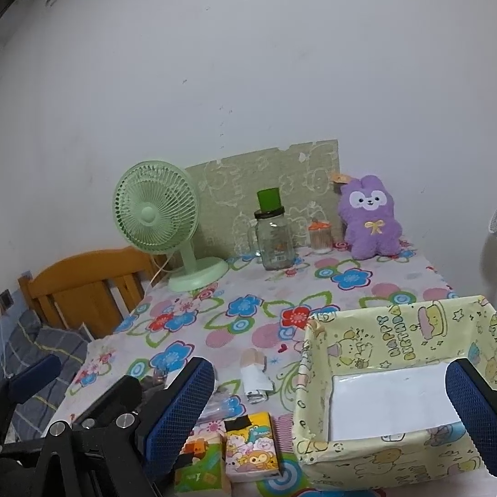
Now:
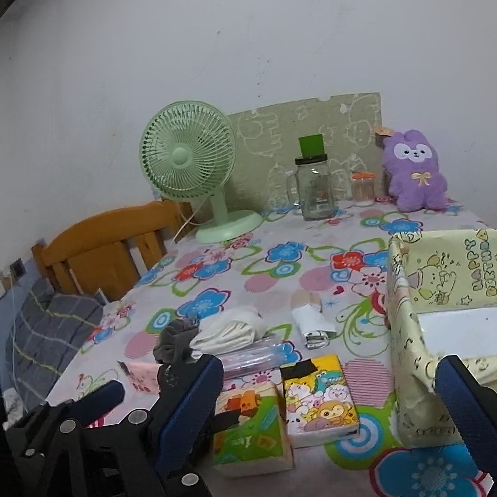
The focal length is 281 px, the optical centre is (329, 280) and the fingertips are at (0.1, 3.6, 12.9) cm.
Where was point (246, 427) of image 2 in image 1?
[197, 466]
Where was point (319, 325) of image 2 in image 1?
[259, 384]
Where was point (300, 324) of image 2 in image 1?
[245, 382]
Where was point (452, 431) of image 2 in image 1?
[339, 484]
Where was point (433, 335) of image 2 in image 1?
[349, 397]
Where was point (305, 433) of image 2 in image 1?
[238, 473]
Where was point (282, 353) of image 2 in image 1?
[230, 406]
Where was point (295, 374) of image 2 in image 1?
[235, 427]
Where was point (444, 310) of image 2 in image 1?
[366, 372]
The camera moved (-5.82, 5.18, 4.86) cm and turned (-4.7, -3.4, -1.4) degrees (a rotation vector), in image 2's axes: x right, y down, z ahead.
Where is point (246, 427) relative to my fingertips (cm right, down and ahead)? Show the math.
In image 1: (197, 466)
Lens distortion: too large to triangulate
Estimated depth ≈ 17.6 cm
Right of the camera ≈ -6.0 cm
Down from the camera ≈ 10.6 cm
From the fingertips = (right, down, depth) - fingertips = (-6.0, 10.6, 17.6) - (0.1, 3.6, 12.9) = (-6.1, 7.0, 4.7) cm
If I closed now, would that point be between the fingertips? no
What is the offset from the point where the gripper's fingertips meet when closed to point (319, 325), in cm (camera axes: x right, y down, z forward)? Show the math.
In image 1: (259, 384)
Lens distortion: too large to triangulate
Estimated depth ≈ 27.8 cm
Right of the camera = (x - centre x) × depth / focal length = (319 - 329) × 27.8 / 281 = -1.0 cm
Down from the camera = (y - centre y) × depth / focal length = (325 - 280) × 27.8 / 281 = 4.5 cm
From the fingertips = (right, down, depth) - fingertips = (-1.0, 4.5, 27.8) - (0.1, 3.6, 12.9) = (-1.1, 0.9, 14.9) cm
If I closed now, would that point be between the fingertips? no
